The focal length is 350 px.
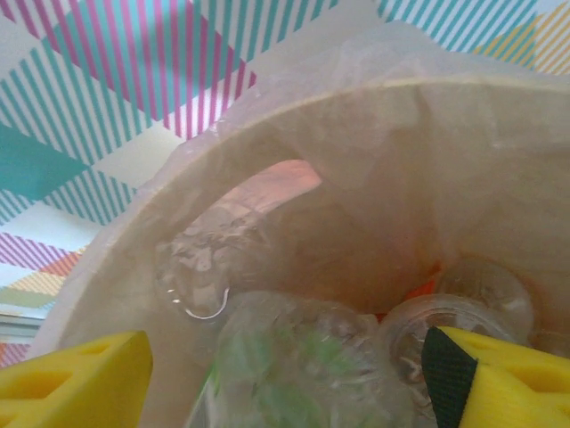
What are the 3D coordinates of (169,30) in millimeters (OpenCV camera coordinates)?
(-67, -112, 210)

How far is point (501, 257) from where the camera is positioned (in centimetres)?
18.1

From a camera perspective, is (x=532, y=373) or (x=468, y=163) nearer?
(x=532, y=373)

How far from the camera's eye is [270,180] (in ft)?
0.522

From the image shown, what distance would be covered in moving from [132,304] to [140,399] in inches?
3.55

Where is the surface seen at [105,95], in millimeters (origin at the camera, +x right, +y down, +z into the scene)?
(-124, -84, 246)

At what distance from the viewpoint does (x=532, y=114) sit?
0.089 m

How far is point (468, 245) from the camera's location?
18.8 cm

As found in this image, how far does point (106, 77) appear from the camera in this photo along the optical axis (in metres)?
0.233

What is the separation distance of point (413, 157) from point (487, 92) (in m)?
0.040

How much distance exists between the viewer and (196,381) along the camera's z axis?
20.0 centimetres

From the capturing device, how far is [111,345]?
3.11 inches

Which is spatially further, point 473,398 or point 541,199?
point 541,199

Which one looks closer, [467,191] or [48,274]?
[467,191]

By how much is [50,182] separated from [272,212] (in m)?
0.257

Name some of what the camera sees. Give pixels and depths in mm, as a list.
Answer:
- bin (427,178): 138 mm

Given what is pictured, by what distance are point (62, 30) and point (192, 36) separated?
7.4 centimetres

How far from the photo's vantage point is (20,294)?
1.829 ft
